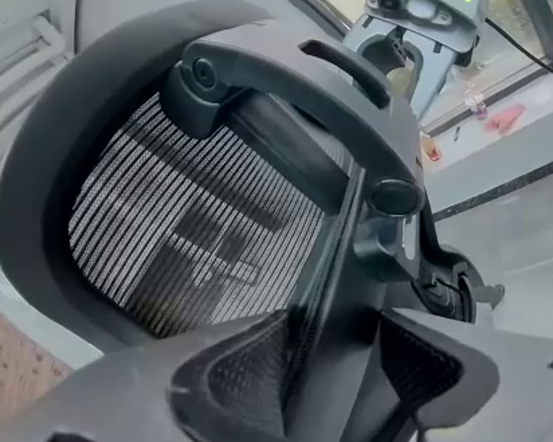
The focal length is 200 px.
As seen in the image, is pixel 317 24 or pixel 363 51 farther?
pixel 317 24

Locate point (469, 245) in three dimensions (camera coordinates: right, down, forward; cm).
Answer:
(103.6, 15.1, 79.0)

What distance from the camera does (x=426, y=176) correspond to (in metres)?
0.853

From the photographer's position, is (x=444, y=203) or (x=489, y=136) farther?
(x=444, y=203)

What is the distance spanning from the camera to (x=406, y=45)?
116 millimetres

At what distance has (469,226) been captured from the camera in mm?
830

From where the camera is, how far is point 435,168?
0.812m

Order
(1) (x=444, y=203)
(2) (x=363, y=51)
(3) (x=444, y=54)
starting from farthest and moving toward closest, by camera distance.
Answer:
(1) (x=444, y=203) > (2) (x=363, y=51) > (3) (x=444, y=54)

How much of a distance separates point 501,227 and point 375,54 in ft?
3.934

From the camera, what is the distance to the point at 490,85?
0.569 metres

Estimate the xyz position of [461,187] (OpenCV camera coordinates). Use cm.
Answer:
(98.0, -18.0, 79.4)

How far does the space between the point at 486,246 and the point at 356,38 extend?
119.7cm

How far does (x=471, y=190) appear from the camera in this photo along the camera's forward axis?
771mm

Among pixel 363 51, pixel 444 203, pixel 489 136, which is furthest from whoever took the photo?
pixel 444 203

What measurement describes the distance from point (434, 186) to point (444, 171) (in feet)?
0.374

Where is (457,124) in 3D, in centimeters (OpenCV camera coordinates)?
(98.4, -55.8, 77.5)

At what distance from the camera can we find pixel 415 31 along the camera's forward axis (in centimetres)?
10.3

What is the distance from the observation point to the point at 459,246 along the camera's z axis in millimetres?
839

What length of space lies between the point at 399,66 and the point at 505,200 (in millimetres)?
1227

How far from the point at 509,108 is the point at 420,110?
1.138 m

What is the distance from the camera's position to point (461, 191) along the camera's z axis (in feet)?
2.663

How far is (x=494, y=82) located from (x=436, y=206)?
0.831 metres
